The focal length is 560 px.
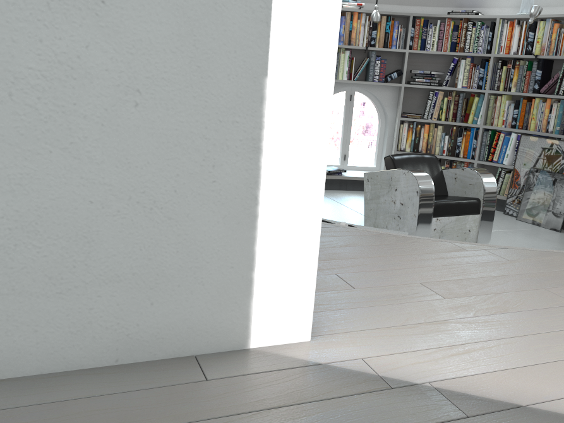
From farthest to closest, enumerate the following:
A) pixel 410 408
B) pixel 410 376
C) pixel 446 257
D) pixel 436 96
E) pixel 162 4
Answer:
pixel 436 96
pixel 446 257
pixel 410 376
pixel 410 408
pixel 162 4

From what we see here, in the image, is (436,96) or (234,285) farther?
(436,96)

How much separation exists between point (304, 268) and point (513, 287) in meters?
0.90

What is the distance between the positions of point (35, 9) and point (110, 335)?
0.67 metres

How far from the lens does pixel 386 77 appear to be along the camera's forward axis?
21.1ft

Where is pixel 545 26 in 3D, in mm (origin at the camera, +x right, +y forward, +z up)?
(2635, 5651, 1850)

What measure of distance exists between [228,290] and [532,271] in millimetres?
1292

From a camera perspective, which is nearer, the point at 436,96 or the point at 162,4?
the point at 162,4

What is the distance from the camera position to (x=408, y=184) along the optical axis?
14.2 feet

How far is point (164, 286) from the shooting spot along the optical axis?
3.98 feet

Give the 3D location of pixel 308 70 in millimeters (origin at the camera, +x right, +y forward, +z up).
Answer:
(57, 1214, 307)

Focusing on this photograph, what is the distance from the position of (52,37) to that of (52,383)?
2.23ft

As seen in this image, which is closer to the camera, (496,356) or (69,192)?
(69,192)

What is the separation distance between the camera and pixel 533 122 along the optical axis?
5873mm

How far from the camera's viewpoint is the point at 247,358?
4.23 feet

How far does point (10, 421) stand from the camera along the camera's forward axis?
1.00m

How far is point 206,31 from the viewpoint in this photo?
1109 mm

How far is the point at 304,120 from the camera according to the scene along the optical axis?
1241 mm

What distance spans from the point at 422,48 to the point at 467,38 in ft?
1.57

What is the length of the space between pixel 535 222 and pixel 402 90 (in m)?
2.03

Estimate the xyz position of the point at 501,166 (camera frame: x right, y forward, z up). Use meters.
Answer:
(2.37, 6.13, 0.49)

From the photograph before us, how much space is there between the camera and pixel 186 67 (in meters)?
1.11

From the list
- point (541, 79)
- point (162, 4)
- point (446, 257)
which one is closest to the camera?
point (162, 4)
